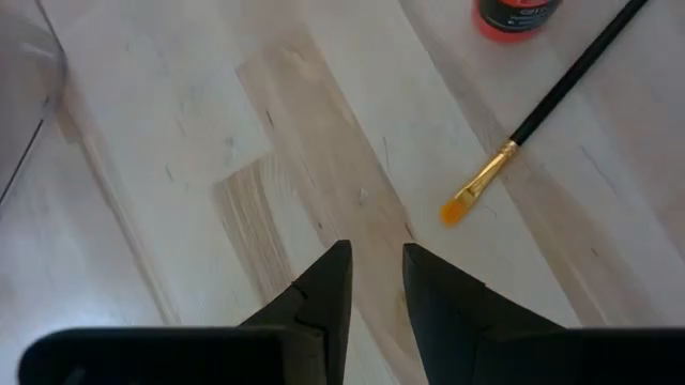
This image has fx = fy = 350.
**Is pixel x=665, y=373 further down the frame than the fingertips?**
yes

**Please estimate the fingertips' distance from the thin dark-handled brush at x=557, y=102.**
approx. 4.3 in

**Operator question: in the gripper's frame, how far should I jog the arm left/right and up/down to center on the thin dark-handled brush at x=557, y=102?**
right: 3.2 in; up: 1.7 in

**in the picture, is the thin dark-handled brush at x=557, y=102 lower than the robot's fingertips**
no

